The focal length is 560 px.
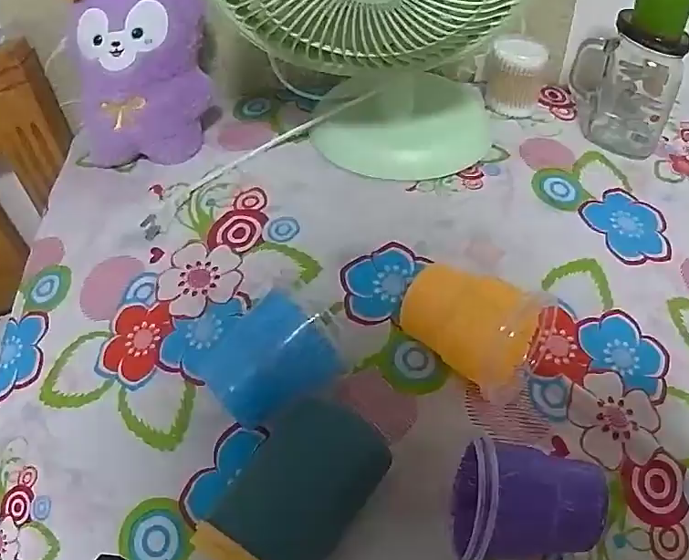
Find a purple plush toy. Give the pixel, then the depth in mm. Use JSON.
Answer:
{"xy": [140, 58], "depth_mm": 455}

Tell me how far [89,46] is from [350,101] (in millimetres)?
254

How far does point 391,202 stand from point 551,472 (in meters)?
0.28

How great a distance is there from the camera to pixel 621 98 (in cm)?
46.9

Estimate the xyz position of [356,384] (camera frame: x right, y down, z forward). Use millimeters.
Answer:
(8, 69, 365)

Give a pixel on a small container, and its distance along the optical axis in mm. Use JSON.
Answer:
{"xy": [519, 77], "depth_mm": 518}

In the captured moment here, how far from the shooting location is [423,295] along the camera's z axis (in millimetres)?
350

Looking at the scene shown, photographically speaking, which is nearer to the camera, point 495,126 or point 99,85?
point 99,85

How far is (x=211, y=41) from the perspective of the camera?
54.6cm

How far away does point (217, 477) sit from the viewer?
32.8 centimetres

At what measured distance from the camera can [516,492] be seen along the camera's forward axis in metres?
0.25

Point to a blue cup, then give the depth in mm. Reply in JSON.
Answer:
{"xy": [264, 355], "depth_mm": 316}

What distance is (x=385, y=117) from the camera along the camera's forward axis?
51.4 cm

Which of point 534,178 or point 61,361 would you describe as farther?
point 534,178

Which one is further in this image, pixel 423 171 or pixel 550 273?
pixel 423 171

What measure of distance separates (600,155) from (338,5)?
0.32m

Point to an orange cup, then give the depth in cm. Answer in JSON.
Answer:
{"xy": [469, 323], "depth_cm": 32.3}

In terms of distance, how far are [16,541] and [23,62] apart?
449 millimetres

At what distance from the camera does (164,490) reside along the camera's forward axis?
32.4 cm

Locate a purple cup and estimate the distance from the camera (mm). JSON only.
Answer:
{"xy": [528, 505], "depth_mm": 245}

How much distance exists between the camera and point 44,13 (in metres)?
0.48

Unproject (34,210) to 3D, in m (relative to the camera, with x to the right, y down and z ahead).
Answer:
(-0.406, -0.111, 0.661)
